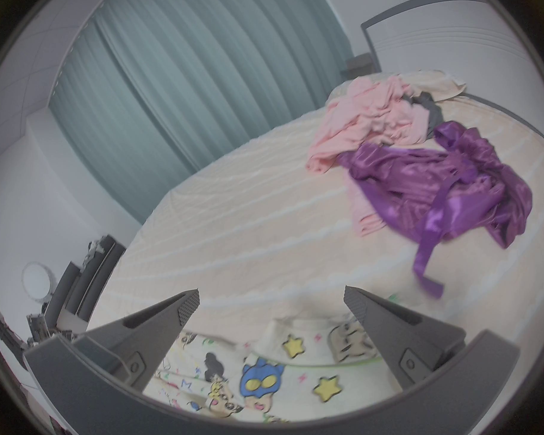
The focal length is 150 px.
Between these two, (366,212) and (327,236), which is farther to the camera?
(327,236)

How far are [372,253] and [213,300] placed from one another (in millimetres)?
239

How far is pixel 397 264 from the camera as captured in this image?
0.457ft

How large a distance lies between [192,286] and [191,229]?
0.220 m

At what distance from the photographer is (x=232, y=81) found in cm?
93.6

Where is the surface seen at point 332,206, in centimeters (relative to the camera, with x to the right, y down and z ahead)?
(10.0, -1.9, 24.6)

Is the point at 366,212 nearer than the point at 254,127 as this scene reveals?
Yes

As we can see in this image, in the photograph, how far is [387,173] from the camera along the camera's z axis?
7.72 inches

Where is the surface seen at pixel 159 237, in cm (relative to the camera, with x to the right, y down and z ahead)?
(-46.1, 8.6, 54.3)

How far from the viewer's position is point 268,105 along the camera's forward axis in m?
1.072

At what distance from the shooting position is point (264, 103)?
3.491 feet

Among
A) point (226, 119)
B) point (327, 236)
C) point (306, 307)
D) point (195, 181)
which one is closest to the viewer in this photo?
point (306, 307)

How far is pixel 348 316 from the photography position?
12.9 centimetres

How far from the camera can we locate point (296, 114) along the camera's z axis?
3.710 ft

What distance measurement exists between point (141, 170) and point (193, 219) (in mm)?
1582

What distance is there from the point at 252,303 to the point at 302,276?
0.075m

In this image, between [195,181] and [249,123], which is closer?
[195,181]

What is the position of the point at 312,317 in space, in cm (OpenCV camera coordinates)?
(4.4, 10.7, 14.6)

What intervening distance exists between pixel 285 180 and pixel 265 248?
19.4 cm

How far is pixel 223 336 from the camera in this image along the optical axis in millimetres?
168

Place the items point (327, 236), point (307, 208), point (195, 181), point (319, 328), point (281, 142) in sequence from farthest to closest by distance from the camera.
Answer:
point (195, 181) → point (281, 142) → point (307, 208) → point (327, 236) → point (319, 328)

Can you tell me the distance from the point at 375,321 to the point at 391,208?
0.550ft

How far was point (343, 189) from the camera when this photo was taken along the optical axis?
258 millimetres
